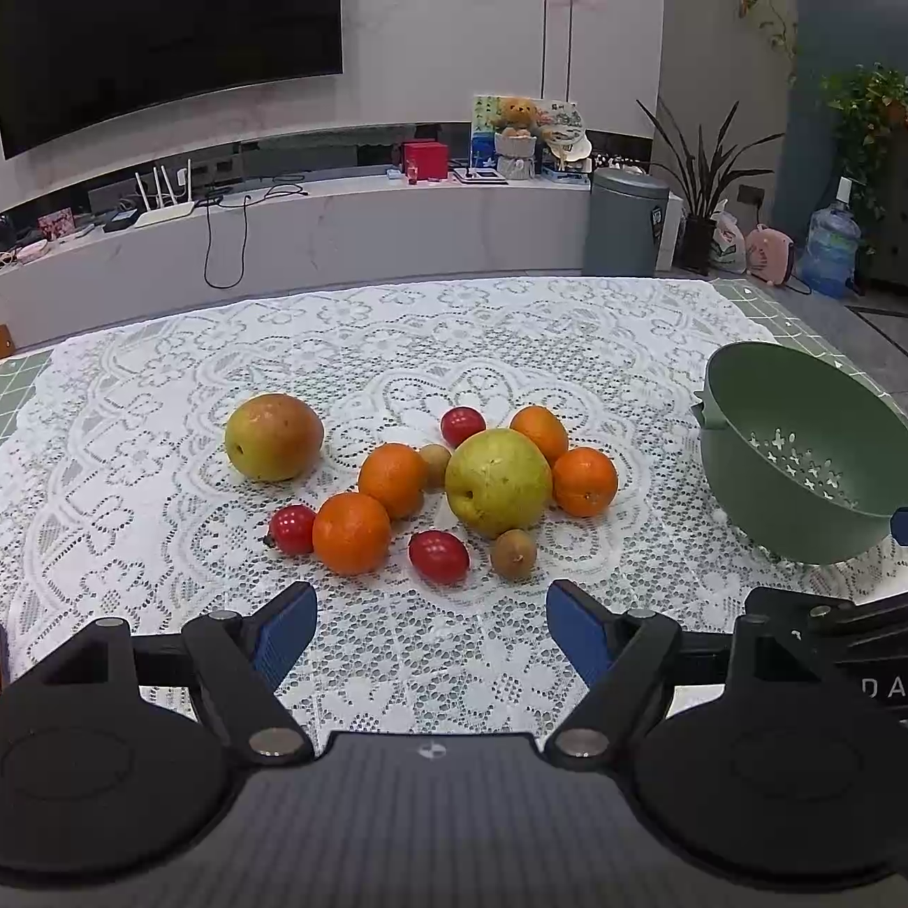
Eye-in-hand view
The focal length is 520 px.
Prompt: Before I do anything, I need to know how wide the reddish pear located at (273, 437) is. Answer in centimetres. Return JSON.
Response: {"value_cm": 6.7}

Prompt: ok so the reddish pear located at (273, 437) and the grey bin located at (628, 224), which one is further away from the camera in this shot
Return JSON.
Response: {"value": "grey bin"}

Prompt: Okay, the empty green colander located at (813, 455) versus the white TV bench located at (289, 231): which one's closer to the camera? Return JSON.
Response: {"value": "empty green colander"}

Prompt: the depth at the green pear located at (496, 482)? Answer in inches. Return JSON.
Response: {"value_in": 11.1}

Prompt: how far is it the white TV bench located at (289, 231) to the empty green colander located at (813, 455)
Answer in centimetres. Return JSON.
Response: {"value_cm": 148.4}

